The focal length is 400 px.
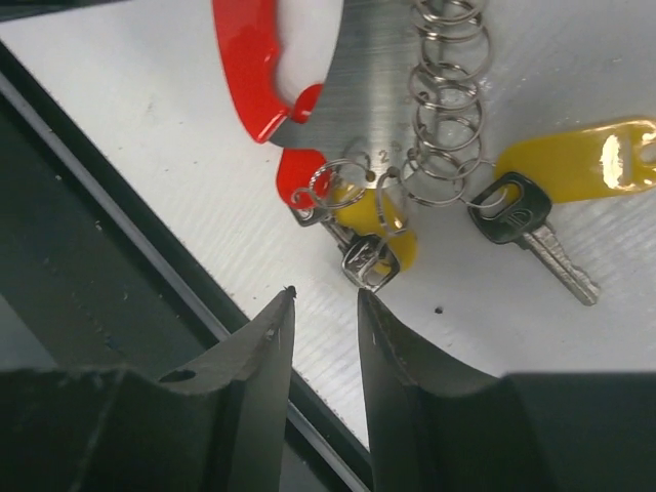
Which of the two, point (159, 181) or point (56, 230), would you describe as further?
point (56, 230)

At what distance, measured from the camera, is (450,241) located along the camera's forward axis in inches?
5.79

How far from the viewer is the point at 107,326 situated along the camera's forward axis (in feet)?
0.814

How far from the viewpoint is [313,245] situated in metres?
0.172

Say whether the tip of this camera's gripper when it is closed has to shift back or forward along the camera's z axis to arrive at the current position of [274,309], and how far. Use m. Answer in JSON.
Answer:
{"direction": "back", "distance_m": 0.032}

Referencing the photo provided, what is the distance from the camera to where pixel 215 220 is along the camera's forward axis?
0.191m

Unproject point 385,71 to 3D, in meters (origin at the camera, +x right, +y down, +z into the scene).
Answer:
(0.021, -0.062, 0.138)

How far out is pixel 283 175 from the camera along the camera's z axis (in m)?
0.162

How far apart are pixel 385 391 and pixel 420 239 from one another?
0.288 feet

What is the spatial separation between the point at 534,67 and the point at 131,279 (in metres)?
0.221

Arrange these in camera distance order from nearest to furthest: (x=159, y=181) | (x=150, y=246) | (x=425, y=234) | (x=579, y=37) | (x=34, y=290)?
(x=579, y=37) → (x=425, y=234) → (x=159, y=181) → (x=150, y=246) → (x=34, y=290)

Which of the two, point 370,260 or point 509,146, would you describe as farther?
point 370,260

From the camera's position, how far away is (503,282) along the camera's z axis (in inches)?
5.64

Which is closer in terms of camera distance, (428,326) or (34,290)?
(428,326)

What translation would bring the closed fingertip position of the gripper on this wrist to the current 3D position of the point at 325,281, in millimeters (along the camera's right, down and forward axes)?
(1, -3, 25)

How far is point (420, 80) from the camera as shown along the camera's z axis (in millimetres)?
135

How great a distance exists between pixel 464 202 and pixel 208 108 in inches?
4.60

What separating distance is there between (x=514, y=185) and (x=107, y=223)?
21.2cm

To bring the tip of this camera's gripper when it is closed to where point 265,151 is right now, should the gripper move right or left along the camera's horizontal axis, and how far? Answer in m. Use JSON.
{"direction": "left", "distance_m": 0.025}

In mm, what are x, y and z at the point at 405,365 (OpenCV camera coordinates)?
(15, 23, 77)

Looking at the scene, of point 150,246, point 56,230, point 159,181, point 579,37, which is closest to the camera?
point 579,37

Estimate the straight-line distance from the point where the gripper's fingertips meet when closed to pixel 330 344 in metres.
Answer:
0.043

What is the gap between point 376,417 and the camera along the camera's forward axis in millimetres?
86

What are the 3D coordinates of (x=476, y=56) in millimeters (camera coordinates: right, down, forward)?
(48, -62, 128)

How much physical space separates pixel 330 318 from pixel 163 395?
14.3cm

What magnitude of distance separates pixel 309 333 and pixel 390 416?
0.122 meters

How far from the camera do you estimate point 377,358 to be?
0.280 ft
